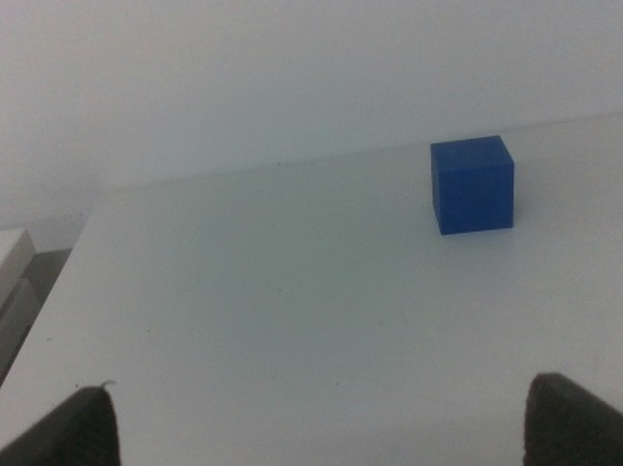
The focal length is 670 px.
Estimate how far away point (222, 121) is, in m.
0.605
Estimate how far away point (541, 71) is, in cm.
58.6
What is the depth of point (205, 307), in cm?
45.1
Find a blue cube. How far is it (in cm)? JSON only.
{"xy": [471, 162], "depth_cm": 44.6}
